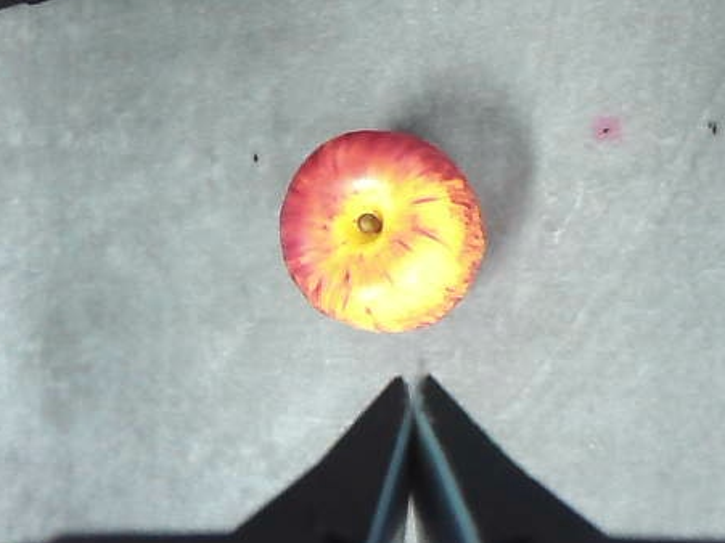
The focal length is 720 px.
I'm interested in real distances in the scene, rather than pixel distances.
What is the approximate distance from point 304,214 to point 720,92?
159 millimetres

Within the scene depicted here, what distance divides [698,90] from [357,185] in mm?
132

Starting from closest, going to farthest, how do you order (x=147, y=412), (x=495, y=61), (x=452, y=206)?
(x=452, y=206) < (x=495, y=61) < (x=147, y=412)

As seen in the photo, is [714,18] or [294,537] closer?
[294,537]

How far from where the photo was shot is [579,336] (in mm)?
281

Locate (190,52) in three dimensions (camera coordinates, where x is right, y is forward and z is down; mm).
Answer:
(-84, 363, -108)

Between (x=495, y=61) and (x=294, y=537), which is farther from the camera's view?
(x=495, y=61)

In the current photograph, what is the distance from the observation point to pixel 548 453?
0.939 feet

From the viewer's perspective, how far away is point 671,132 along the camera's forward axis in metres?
0.26

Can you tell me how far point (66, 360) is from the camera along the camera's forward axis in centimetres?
39.8

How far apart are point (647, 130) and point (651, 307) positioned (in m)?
0.07

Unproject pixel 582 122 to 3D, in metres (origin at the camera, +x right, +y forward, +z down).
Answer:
(0.087, 0.279, -0.059)

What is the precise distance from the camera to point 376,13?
1.043 feet

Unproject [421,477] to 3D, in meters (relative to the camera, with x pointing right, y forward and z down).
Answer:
(0.009, 0.111, 0.032)

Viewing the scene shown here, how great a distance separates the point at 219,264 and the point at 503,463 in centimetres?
27.6

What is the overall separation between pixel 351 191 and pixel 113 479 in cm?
22.3

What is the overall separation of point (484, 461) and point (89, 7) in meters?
0.38

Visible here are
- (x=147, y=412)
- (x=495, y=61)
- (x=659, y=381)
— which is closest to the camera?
(x=659, y=381)

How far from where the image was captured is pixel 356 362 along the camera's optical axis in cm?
32.4

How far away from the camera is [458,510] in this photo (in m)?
0.09

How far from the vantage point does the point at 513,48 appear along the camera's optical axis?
0.955ft

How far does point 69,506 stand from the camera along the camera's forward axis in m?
0.40

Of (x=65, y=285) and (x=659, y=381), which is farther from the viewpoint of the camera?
(x=65, y=285)
